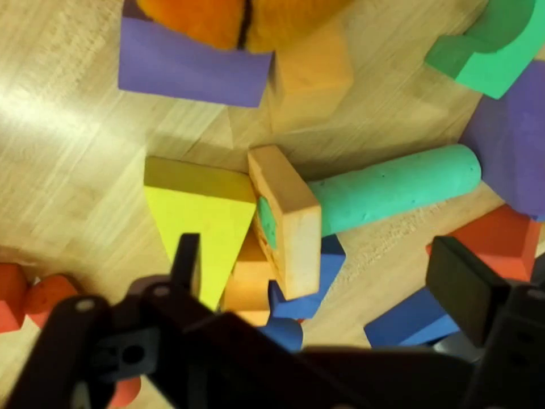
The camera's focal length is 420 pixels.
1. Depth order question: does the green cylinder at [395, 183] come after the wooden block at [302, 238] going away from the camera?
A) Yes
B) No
A
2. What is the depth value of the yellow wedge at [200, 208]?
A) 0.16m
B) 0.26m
B
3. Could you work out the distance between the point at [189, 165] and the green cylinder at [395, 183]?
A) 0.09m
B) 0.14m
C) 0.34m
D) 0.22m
B
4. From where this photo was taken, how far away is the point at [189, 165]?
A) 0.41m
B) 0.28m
B
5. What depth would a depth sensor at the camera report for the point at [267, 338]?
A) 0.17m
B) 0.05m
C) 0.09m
C
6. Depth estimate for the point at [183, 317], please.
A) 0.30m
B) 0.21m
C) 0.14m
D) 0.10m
D
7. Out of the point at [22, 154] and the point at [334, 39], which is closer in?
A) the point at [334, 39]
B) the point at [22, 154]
A
